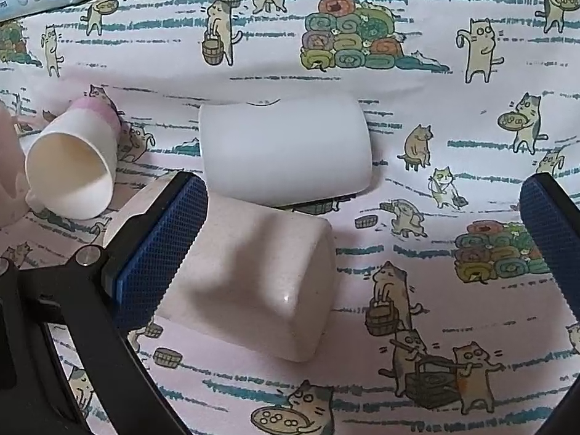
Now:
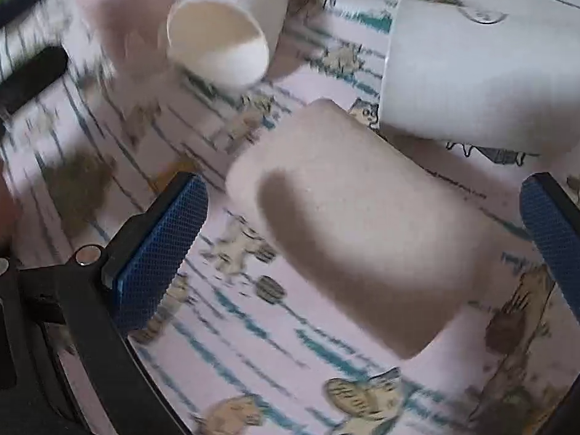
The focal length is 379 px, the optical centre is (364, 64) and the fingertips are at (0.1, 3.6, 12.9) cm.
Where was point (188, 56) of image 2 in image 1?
[45, 195]
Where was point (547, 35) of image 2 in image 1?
[315, 101]
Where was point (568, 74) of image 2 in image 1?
[342, 126]
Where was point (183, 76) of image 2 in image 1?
[42, 219]
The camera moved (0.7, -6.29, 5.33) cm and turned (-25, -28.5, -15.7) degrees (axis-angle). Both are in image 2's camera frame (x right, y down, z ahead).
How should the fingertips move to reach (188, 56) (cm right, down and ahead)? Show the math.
In image 1: (45, 195)
Lens distortion: too large to triangulate
Depth ≈ 26.5 cm
Right of the camera ≈ -13.4 cm
Down from the camera ≈ -0.7 cm
Offset = (right, down, depth) - fingertips = (-13.4, -0.7, 26.5) - (0.1, 3.6, 12.9) = (-13.5, -4.3, 13.6) cm
Between the fingers? no
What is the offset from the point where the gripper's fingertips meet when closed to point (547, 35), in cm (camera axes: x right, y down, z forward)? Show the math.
In image 1: (315, 101)
Lens distortion: large, but it has little effect on this depth
Without the rotation = (315, 101) rotated by (25, 28.5, 15.7) degrees = (530, -62)
Shift in y = -62 - 35 = -97 px
Pixels from centre = -62 - 64 = -126 px
Depth = (focal length × move down - pixels from centre × move ahead) / shift = (379 × (-6.29) - (-126) × 5.33) / (-97) = (-2383.91 - (-671.58)) / (-97) = -1712.33 / (-97) = 17.7 cm
Right of the camera ≈ 9.4 cm
Down from the camera ≈ -1.5 cm
Offset = (right, down, depth) - fingertips = (9.4, -1.5, 17.7) - (0.1, 3.6, 12.9) = (9.3, -5.1, 4.8) cm
Between the fingers? no
